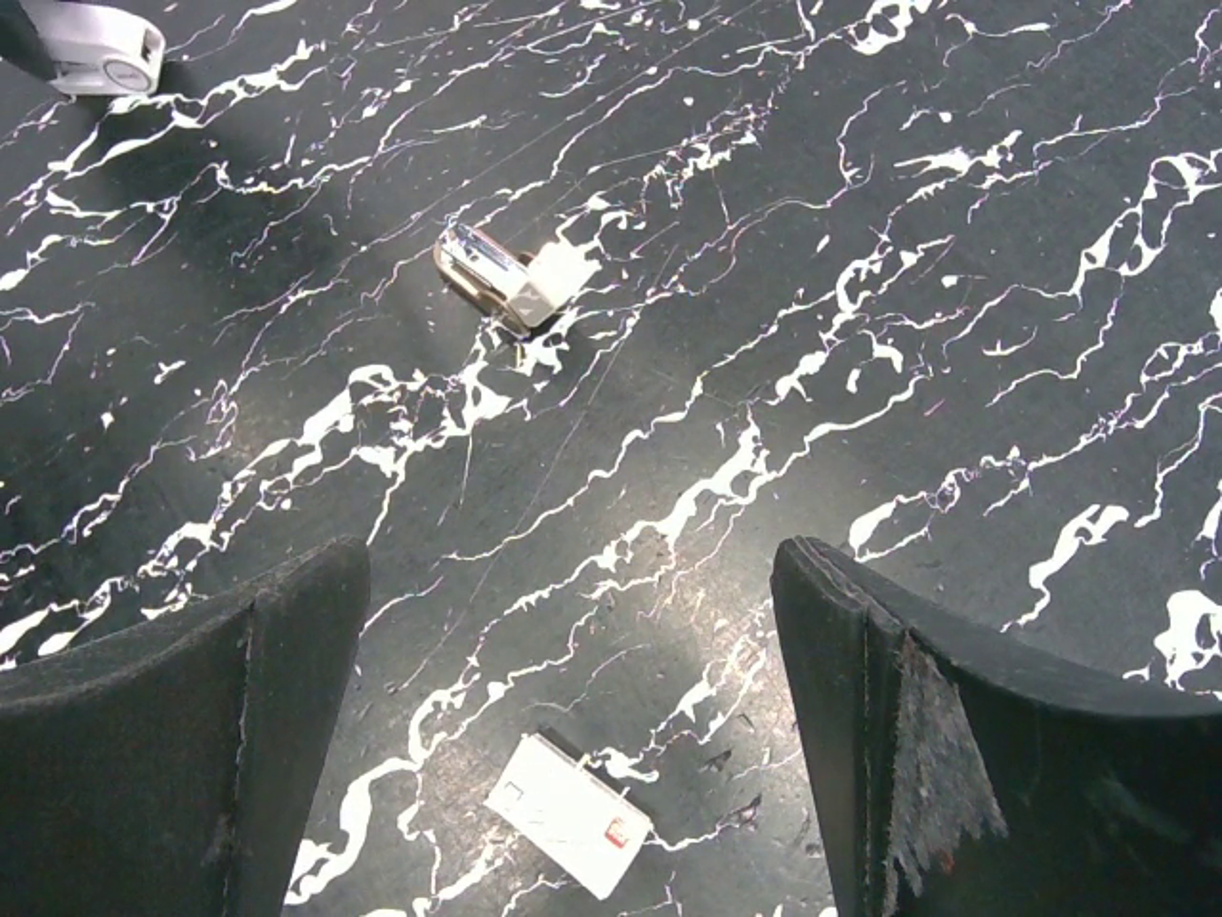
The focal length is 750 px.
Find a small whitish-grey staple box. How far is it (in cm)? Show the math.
Location: (545, 793)
Edges: (507, 769), (630, 863)
Apparent size = √((630 − 507)² + (863 − 769)²) = 155 px
True size ≈ 5.4 cm
Depth = focal length × true size / apparent size = 750 × 5.4 / 155 = 26.1 cm
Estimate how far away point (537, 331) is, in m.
0.343
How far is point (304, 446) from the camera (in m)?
0.333
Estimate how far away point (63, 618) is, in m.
0.317
